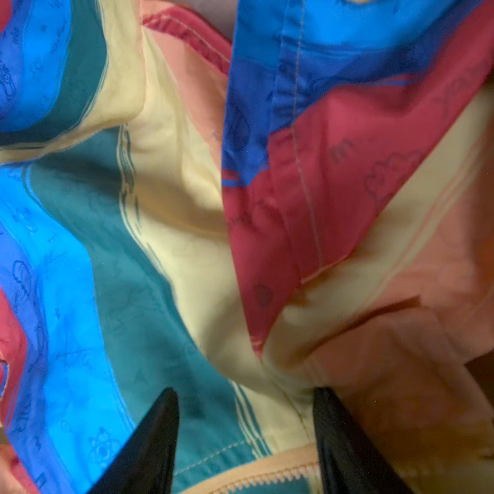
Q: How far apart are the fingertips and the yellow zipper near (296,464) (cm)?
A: 3.1
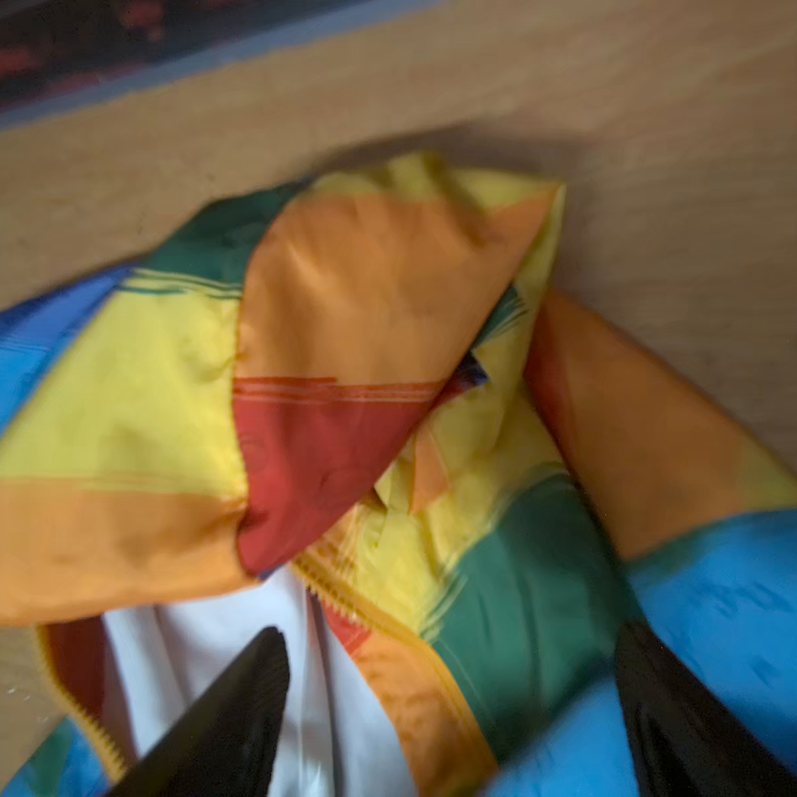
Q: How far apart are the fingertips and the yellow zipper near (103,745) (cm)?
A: 16.0
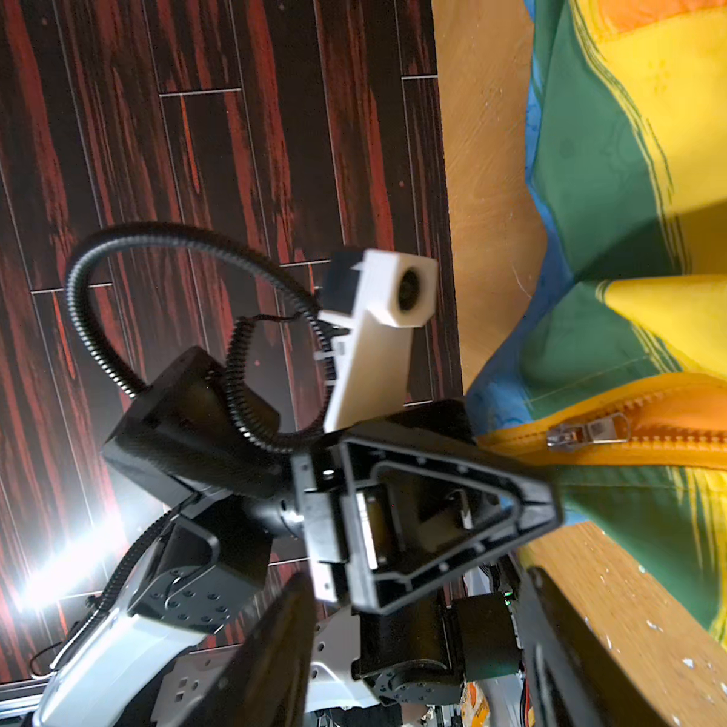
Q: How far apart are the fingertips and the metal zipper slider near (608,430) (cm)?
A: 8.6
